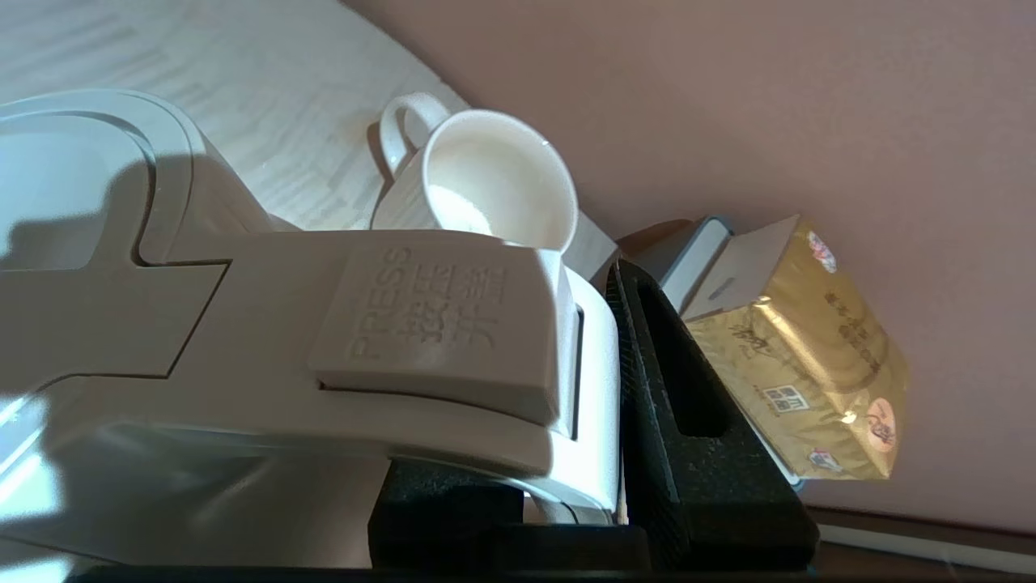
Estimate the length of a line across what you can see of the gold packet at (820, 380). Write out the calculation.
Physical span: about 16.6 cm
Edges: (727, 244), (887, 478)
Span in pixels = sqrt((887 - 727)^2 + (478 - 244)^2) = 283 px
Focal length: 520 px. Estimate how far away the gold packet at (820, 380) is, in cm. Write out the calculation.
Depth = focal length * physical span / span in pixels = 520 * 16.6 / 283 = 30.5 cm
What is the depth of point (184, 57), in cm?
29.4
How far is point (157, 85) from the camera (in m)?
0.28
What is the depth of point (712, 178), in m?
0.36
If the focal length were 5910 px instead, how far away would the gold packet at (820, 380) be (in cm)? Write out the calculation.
Depth = focal length * physical span / span in pixels = 5910 * 16.6 / 283 = 346.7 cm
